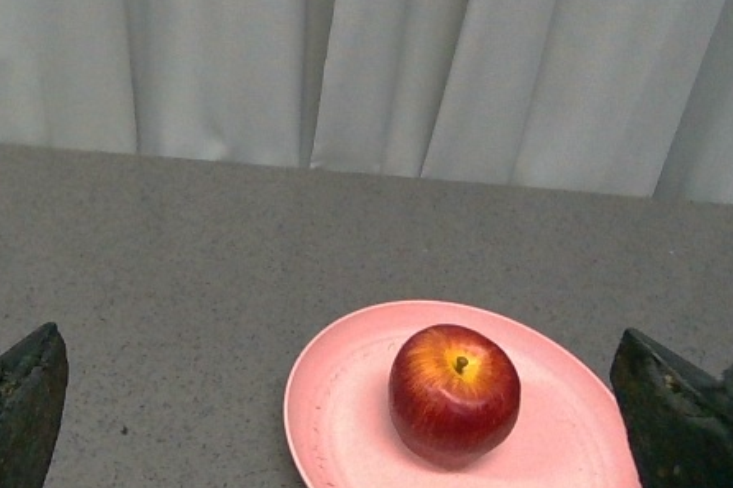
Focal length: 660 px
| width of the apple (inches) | 3.0 |
